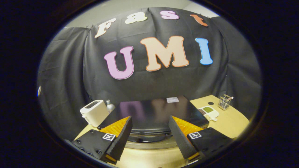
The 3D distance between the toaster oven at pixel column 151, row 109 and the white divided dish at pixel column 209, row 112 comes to 16.9 inches.
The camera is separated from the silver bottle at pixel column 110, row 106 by 17.2 inches.
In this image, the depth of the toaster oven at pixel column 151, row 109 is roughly 10.9 inches.
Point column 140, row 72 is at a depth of 24.5 inches.
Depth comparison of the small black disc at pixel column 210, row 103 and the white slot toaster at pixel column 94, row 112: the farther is the small black disc.
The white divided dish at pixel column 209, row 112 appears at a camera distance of 15.4 inches.
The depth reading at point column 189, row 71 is 23.5 inches.
